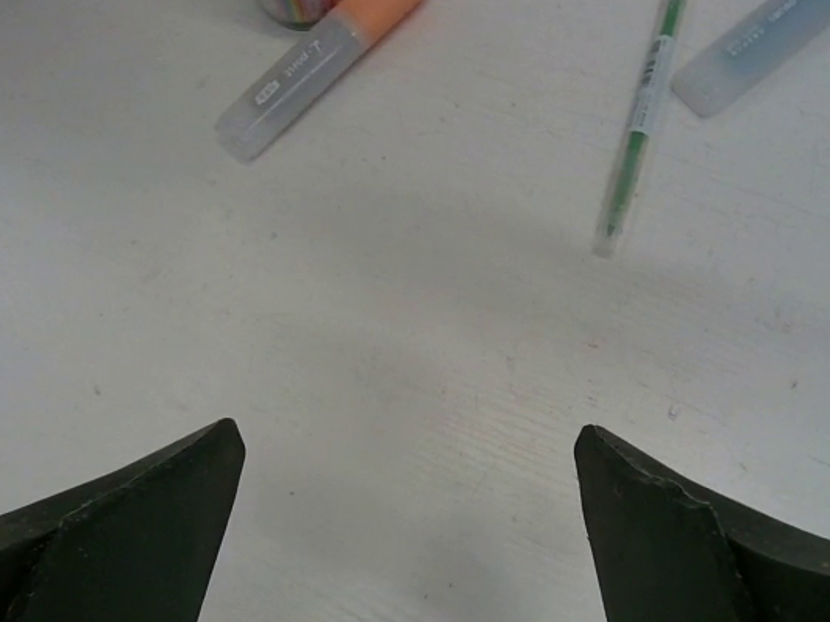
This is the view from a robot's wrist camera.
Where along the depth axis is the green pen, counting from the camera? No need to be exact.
26 centimeters
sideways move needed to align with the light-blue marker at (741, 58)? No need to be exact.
right: 13 centimeters
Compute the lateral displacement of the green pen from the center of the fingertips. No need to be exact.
right: 10 centimeters
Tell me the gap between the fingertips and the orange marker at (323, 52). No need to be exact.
20 centimeters
